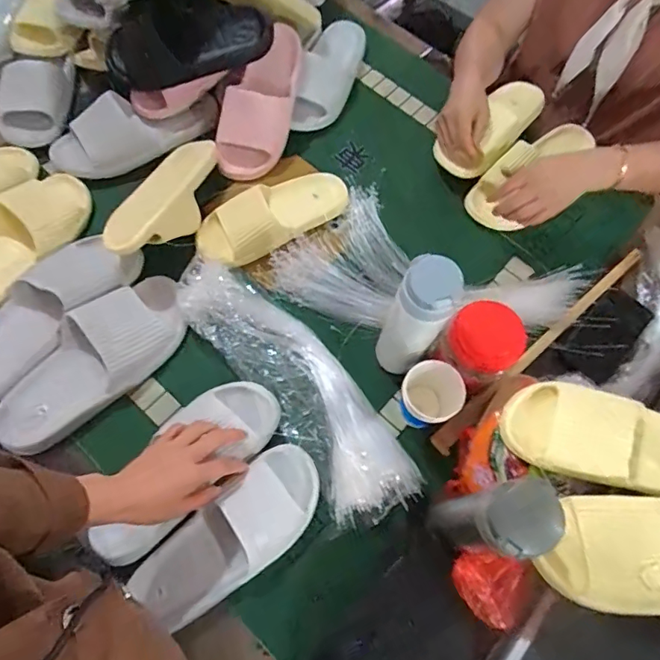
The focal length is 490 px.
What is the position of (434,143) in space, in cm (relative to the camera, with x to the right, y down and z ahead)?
(18.3, -32.7, 86.1)

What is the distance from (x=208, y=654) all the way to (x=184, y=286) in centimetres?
44.7

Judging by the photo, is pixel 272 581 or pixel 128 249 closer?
pixel 272 581

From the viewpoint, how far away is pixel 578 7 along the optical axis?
0.925m

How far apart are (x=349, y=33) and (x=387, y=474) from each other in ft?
2.640

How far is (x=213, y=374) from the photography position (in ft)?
2.187

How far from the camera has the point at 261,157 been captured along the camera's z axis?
814mm

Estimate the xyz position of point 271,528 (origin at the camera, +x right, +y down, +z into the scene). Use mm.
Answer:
(-70, 235, 582)

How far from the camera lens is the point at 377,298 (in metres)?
0.737

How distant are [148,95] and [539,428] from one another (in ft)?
2.448

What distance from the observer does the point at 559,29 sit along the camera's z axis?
95.7 cm

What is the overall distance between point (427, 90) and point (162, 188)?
2.102 feet

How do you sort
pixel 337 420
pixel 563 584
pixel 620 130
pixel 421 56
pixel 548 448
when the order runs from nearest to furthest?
1. pixel 563 584
2. pixel 548 448
3. pixel 337 420
4. pixel 620 130
5. pixel 421 56

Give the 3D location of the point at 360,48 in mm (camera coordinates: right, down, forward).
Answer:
(58, -535, 933)

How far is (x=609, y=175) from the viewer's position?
688 mm

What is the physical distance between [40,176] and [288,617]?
0.716 m

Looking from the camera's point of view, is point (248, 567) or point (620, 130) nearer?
point (248, 567)

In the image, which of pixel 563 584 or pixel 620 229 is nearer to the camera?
pixel 563 584

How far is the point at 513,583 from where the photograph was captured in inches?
20.46

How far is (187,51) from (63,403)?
592 mm

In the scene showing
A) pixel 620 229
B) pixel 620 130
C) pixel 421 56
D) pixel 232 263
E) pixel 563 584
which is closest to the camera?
pixel 563 584

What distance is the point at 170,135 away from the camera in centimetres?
80.4

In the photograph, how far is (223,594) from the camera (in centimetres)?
55.9
